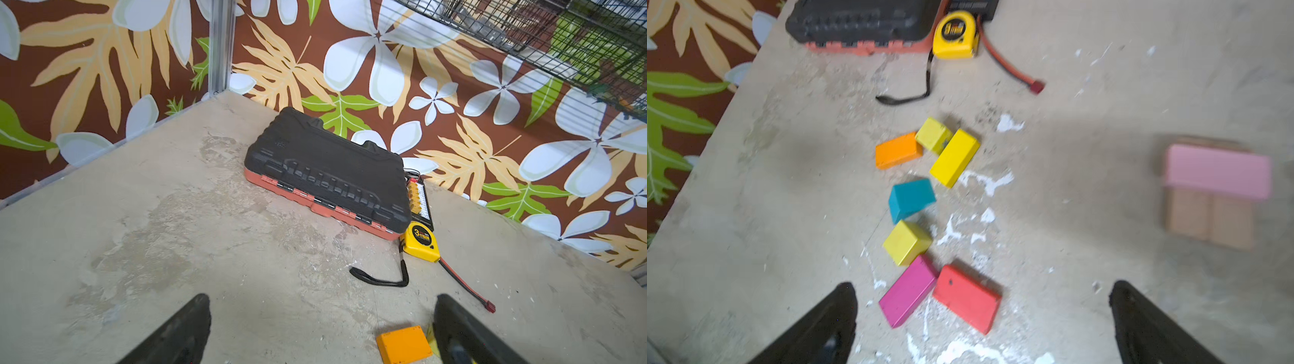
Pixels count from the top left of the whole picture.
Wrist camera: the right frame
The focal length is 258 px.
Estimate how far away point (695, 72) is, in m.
0.49
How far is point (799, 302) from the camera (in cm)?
30.5
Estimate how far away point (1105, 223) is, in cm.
22.9
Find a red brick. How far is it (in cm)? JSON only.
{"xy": [968, 297], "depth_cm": 23.2}
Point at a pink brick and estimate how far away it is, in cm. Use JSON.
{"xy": [1217, 170], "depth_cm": 18.9}
